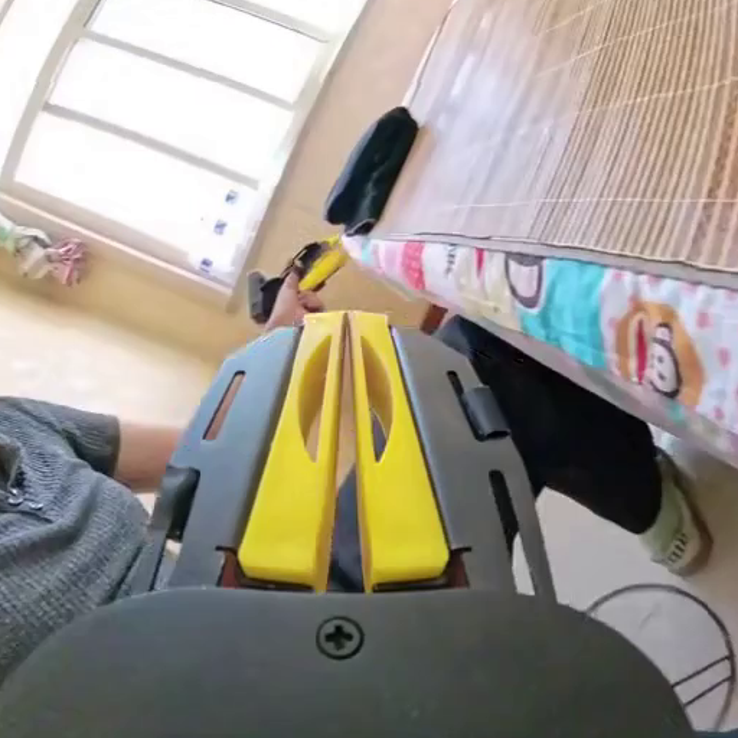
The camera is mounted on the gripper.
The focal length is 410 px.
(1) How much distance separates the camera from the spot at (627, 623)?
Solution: 0.761 meters
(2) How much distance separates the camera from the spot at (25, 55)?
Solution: 1.331 meters
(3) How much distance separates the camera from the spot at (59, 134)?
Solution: 1.561 meters
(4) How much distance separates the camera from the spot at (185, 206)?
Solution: 1.788 meters
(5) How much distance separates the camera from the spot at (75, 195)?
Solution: 1.691 meters
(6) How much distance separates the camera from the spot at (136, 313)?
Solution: 1.773 meters
